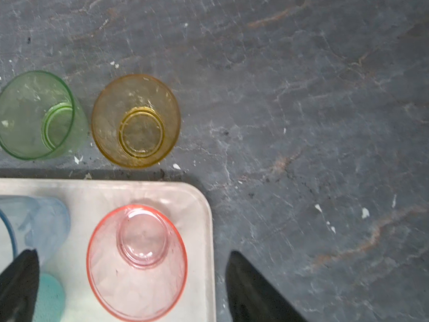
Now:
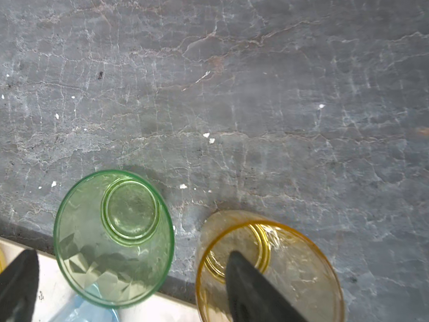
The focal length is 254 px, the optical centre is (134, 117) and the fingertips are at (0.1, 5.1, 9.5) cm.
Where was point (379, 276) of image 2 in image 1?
[242, 125]
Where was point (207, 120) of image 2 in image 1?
[111, 53]
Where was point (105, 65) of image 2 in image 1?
[32, 32]
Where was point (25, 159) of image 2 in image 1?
out of view
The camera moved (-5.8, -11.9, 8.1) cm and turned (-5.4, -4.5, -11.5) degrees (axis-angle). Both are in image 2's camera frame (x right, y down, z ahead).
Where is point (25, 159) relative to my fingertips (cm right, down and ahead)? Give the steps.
Match in image 1: out of view, so can't triangulate
Depth ~ 28.3 cm
Right of the camera ~ -12.0 cm
Down from the camera ~ 4.4 cm
Offset = (right, down, depth) - fingertips = (-12.0, 4.4, 28.3) - (0.1, 5.1, 9.5) = (-12.1, -0.7, 18.8) cm
Would the fingertips close on that exact spot? no
